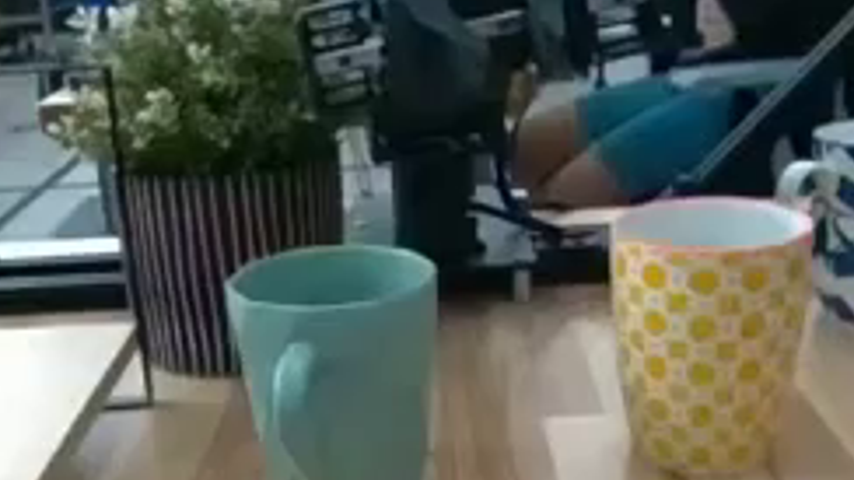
Tell me how wide the yellow-rimmed mug at pixel (x=708, y=254) is. Report lengths in centimeters. No need to be exact. Return JSON.
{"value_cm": 8}

